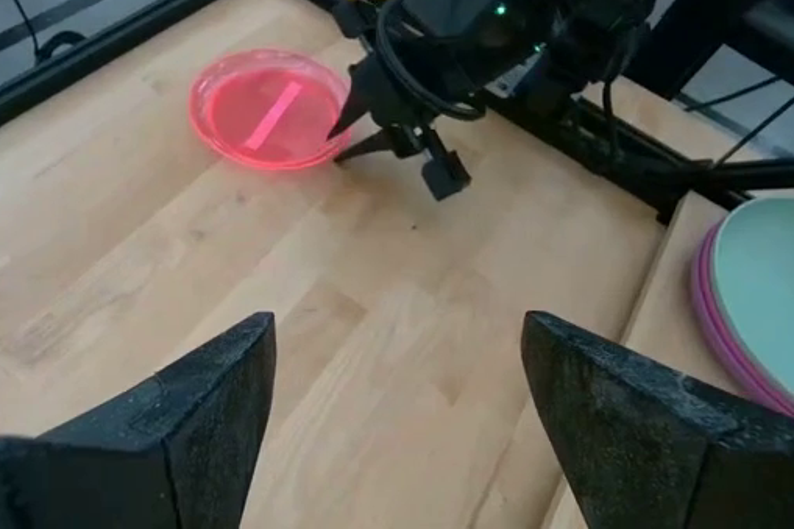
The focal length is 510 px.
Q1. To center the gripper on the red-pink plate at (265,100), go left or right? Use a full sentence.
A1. Relative to the end effector, the red-pink plate at (265,100) falls on the left.

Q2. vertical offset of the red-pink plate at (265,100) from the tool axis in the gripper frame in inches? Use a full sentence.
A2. From the hand camera's perspective, the red-pink plate at (265,100) is offset from the gripper centerline by 1.1 inches up.

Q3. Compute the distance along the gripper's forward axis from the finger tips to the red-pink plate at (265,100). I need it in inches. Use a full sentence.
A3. The approach depth from the fingertips to the red-pink plate at (265,100) is about 16.6 inches.

